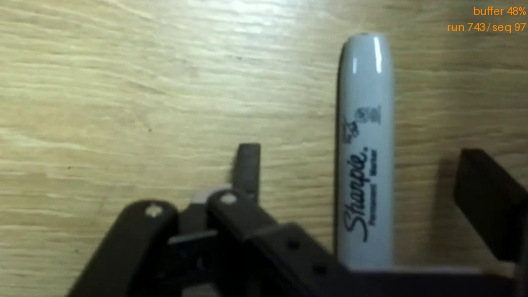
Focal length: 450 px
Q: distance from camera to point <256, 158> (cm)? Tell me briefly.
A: Close to 14.7 cm.
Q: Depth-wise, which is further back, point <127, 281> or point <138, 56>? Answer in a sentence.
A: Point <138, 56> is more distant.
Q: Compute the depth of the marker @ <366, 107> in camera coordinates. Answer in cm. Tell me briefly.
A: About 15.5 cm.
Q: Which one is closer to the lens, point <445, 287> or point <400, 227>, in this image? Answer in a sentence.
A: Point <445, 287> is closer to the camera.
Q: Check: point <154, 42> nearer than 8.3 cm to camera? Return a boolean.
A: False
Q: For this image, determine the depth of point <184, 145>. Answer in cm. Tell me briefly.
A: Somewhere near 16.7 cm.
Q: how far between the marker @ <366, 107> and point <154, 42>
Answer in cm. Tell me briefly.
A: Looks like 7.9 cm.
